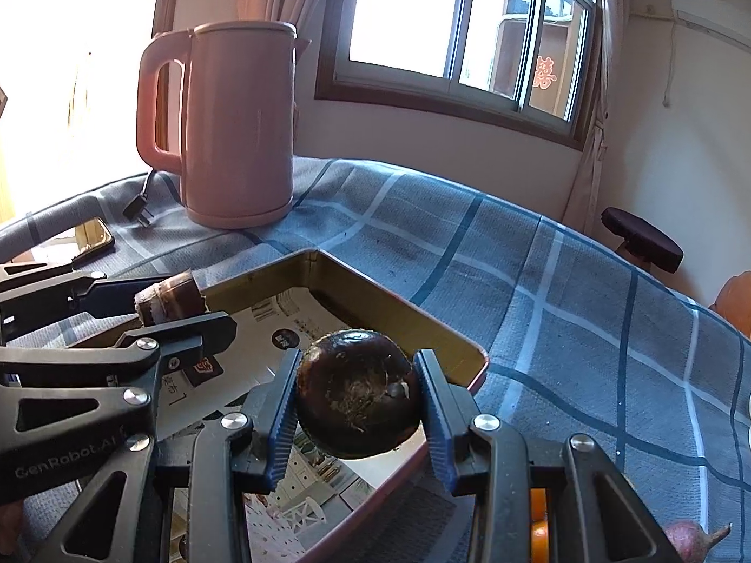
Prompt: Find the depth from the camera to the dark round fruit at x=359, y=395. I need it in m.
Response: 0.090 meters

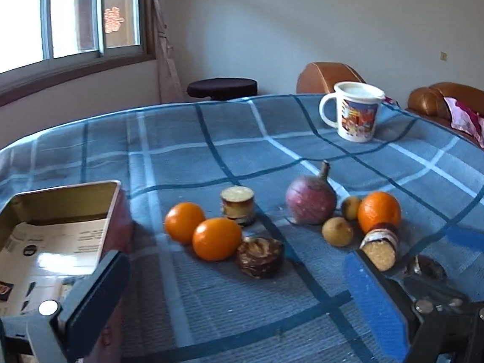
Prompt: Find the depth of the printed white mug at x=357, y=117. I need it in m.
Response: 0.417 meters

